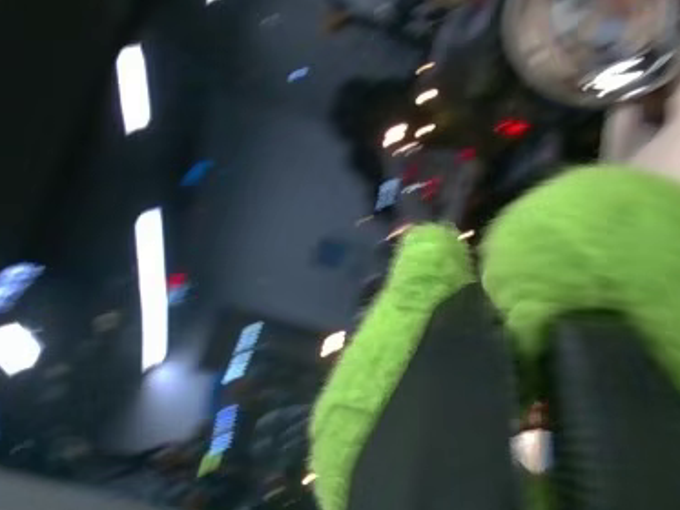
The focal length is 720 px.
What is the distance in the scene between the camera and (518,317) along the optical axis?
0.085 meters

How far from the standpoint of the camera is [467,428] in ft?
0.220

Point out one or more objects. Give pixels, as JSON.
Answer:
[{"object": "fuzzy ring", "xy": [651, 265]}]

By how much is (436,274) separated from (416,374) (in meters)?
0.023

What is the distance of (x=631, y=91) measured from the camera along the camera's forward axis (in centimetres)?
52.9

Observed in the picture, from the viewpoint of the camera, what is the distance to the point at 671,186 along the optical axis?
0.303ft

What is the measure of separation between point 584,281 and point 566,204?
0.045 ft

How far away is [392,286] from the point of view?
9.8 centimetres

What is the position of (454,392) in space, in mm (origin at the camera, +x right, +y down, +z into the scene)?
(11, 14, 71)

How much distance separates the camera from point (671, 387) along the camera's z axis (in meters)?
0.068

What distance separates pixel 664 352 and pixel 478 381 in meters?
0.024

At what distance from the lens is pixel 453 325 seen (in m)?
0.081

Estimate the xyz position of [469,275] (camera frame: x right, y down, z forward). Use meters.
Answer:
(0.017, 0.003, 0.094)

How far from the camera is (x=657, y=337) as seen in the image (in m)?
0.078

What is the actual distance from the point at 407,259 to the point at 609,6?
0.487 meters
